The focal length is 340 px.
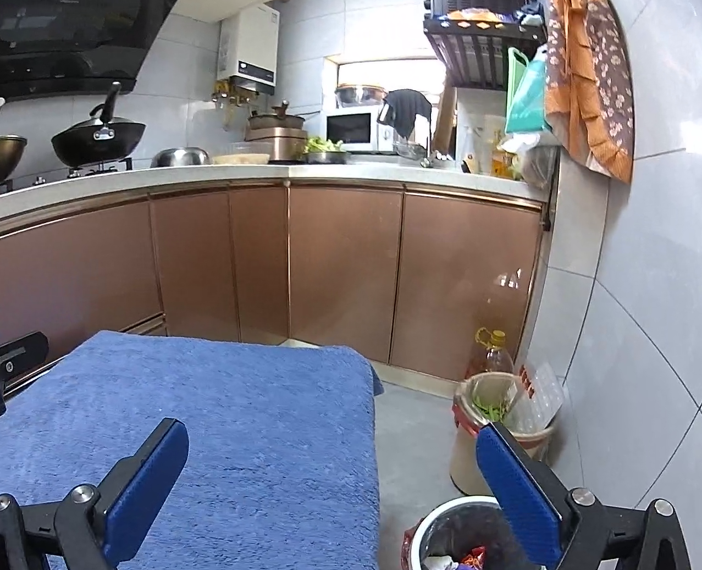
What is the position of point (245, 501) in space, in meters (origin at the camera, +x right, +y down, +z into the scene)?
(-0.103, 0.211, 0.272)

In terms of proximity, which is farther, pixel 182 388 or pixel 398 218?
pixel 398 218

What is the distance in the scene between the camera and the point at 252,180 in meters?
1.054

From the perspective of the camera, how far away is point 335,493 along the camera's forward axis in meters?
0.293

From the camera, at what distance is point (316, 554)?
223mm

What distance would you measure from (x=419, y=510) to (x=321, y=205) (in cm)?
101.9

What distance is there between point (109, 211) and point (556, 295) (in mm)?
1105

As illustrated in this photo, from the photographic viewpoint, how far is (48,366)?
0.498 meters

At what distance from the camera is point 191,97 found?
130.7cm

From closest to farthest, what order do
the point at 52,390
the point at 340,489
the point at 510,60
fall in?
the point at 340,489, the point at 52,390, the point at 510,60

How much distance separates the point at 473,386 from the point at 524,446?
0.729ft

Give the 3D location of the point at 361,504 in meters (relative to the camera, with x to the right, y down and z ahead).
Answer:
(0.013, 0.212, 0.281)

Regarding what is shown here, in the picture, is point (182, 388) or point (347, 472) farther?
point (182, 388)

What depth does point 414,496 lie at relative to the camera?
0.763 m

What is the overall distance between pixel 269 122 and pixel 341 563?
165.8 centimetres

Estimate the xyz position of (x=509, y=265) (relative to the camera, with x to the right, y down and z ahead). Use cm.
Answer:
(48.9, -7.1, 97.3)

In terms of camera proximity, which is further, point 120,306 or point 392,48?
point 392,48

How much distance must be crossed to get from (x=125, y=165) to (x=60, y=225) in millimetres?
472

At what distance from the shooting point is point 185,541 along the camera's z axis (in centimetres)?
21.4

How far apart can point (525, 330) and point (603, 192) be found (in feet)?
1.670

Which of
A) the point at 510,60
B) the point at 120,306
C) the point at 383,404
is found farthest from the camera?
the point at 383,404

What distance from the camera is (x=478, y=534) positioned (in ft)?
1.572

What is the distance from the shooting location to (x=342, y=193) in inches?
45.32
